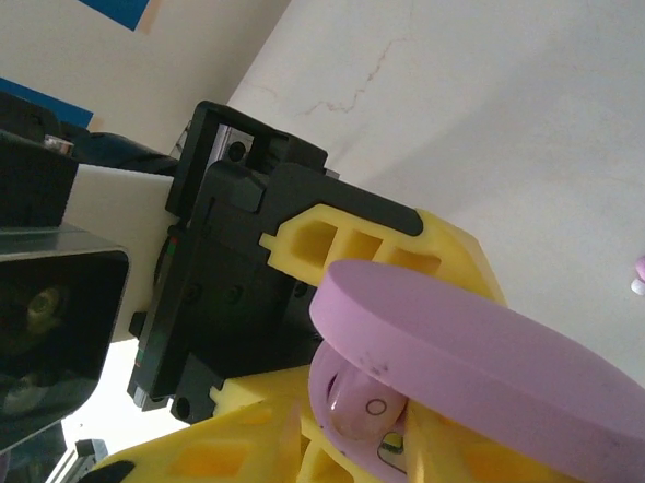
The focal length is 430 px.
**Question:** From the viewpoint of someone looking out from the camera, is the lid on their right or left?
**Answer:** Right

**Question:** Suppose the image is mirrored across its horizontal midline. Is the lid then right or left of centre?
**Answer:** Right

